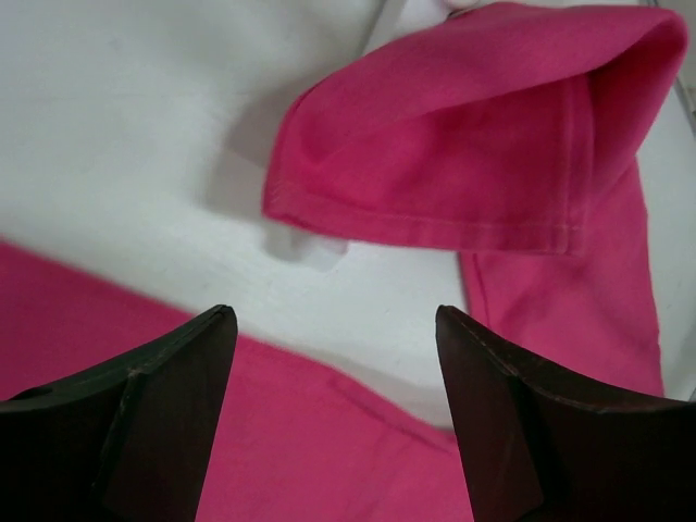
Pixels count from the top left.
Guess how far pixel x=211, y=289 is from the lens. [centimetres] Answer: 22 cm
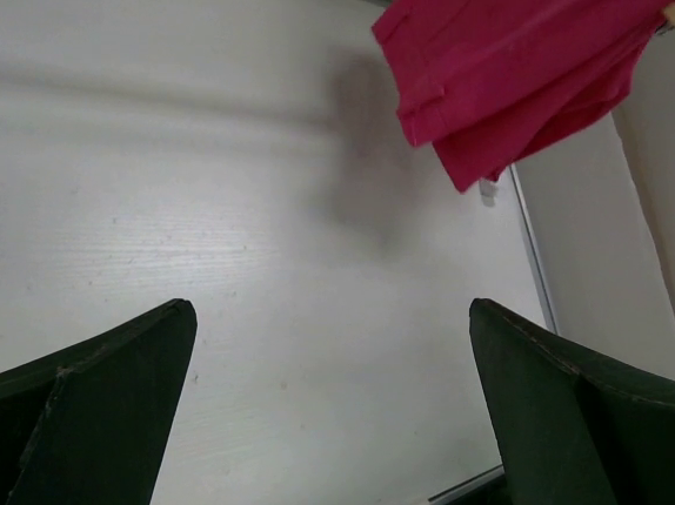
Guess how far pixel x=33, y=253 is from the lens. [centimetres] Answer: 38 cm
